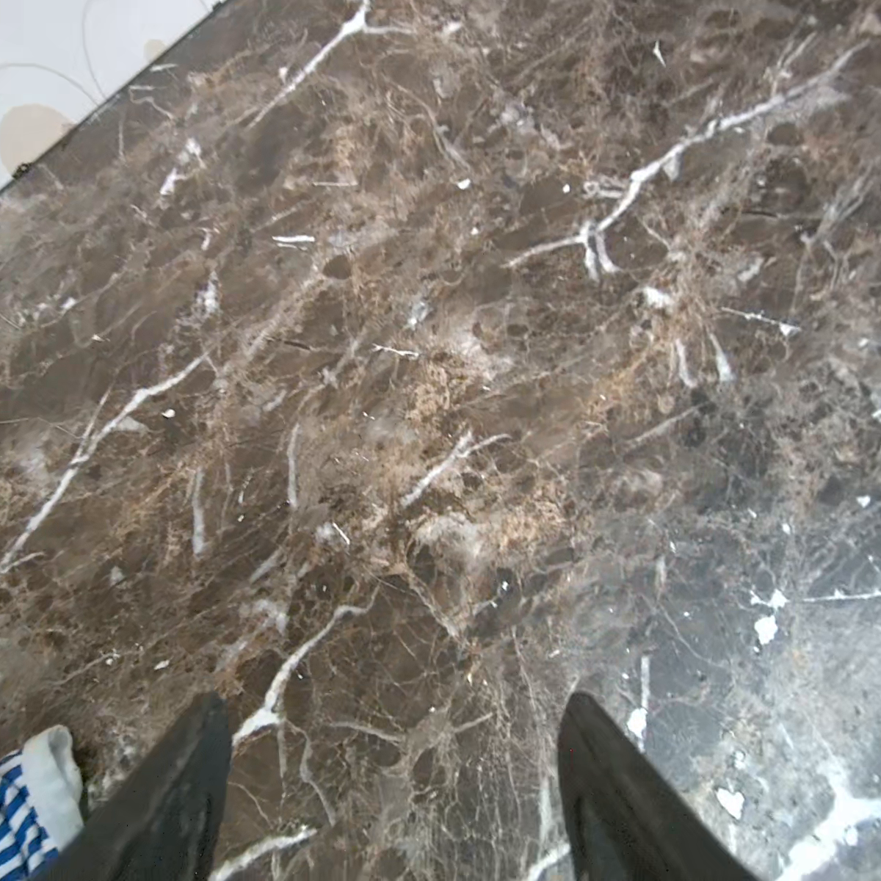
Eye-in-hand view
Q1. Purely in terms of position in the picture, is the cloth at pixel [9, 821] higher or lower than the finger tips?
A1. The cloth at pixel [9, 821] is lower in the picture.

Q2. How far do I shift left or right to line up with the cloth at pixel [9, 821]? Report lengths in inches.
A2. For the cloth: 6.5 inches left.

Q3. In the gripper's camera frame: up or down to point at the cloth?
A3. Down from the camera's view.

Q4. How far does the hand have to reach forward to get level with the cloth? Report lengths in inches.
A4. Still 2.3 inches.

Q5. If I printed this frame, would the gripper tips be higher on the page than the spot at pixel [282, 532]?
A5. No.

